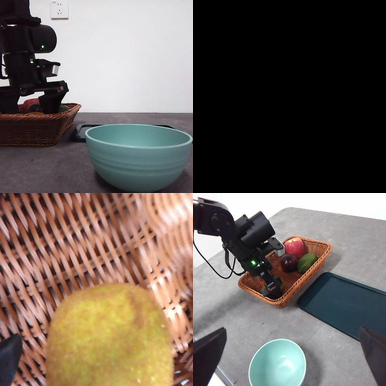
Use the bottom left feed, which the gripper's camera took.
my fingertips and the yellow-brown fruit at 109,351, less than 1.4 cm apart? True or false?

False

